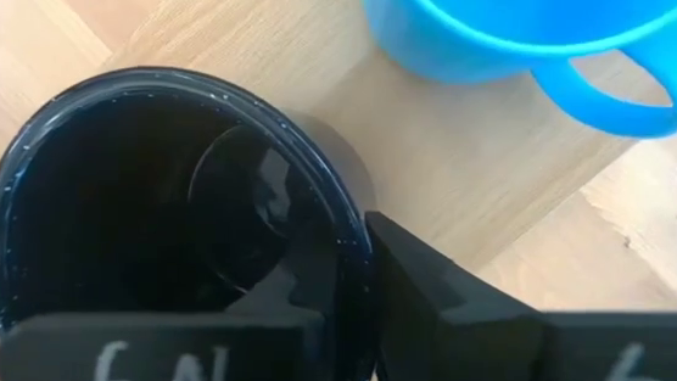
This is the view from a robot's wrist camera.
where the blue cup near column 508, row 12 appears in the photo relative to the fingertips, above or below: above
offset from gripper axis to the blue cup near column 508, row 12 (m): 0.075 to the right and 0.058 up
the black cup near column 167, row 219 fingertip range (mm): 76
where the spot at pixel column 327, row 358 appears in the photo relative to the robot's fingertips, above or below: below
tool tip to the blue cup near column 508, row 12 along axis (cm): 8.8
